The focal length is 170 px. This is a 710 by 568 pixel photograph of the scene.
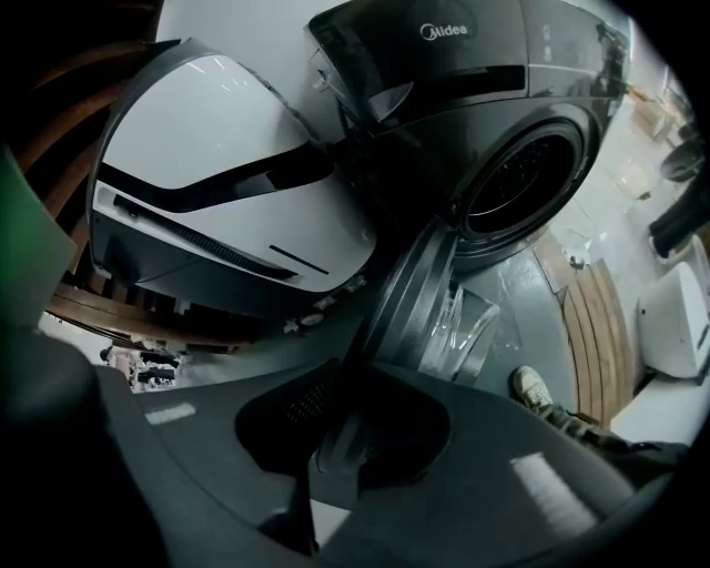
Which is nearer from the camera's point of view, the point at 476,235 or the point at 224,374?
the point at 476,235

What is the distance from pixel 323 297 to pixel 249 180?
22.84 inches

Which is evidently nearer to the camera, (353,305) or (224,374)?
(353,305)

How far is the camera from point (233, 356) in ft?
4.511

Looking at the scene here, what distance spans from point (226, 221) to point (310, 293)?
0.410 metres

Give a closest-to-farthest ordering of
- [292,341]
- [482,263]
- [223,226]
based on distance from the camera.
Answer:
[223,226]
[482,263]
[292,341]

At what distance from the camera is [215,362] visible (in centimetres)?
156.8

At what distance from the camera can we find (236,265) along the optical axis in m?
0.395

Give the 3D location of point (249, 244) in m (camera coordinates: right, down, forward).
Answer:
(-0.251, -0.087, 0.366)

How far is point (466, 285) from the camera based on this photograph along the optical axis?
0.633 meters

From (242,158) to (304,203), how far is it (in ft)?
0.542

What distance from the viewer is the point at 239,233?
0.332m

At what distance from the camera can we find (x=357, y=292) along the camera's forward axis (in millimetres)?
885

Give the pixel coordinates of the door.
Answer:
[421,292]

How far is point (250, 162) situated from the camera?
0.251 metres

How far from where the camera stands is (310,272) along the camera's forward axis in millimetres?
544

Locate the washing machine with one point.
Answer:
(520, 155)

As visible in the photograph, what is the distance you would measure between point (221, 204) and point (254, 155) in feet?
0.382

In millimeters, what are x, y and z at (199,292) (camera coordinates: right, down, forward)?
(-490, 38, 426)
